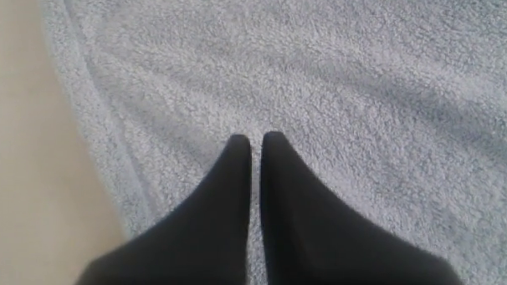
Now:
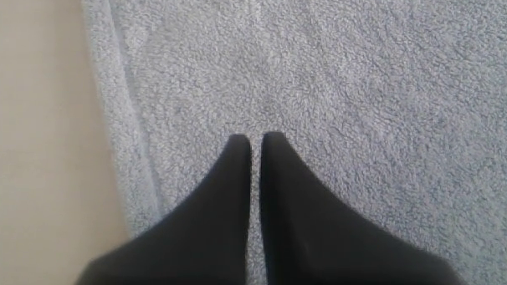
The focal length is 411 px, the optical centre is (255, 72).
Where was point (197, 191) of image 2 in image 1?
on the gripper
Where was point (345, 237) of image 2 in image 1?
on the gripper
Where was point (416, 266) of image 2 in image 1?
on the gripper
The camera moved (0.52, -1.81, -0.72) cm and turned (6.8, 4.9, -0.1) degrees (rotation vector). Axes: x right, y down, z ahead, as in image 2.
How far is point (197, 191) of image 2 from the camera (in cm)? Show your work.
Match in image 1: it moves with the camera, so can't triangulate
Estimated depth ≈ 8.1 cm
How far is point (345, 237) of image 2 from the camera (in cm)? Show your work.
Match in image 1: it moves with the camera, so can't triangulate
Estimated depth ≈ 6.4 cm
